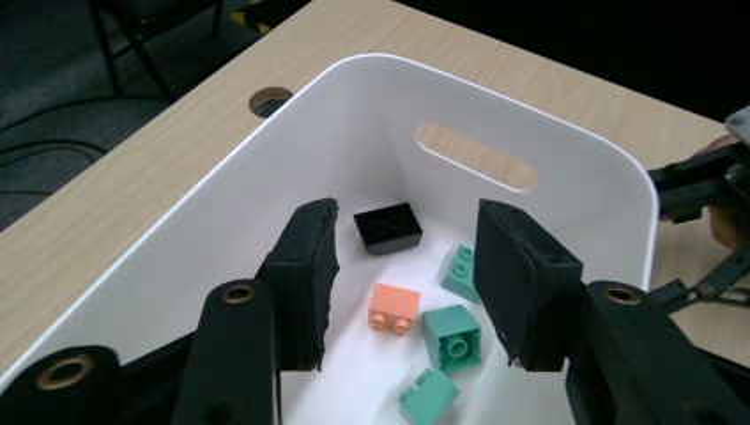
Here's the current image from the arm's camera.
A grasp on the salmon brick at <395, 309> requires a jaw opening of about 0.030 metres.
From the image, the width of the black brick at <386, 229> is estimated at 0.046 metres.
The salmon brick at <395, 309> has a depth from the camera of 0.255 metres.
